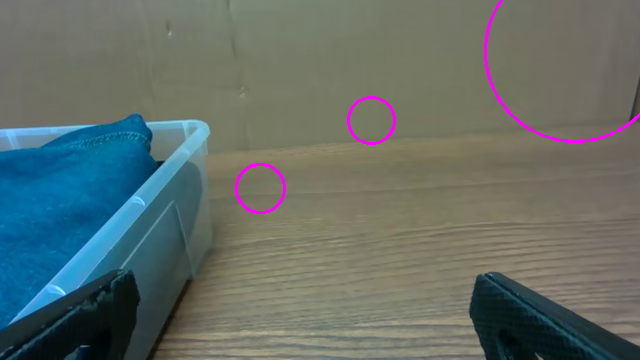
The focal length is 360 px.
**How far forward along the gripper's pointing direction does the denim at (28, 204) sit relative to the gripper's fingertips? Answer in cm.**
Something like 14.0 centimeters.

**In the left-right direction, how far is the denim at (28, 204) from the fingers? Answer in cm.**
19.3 centimeters left, approximately.

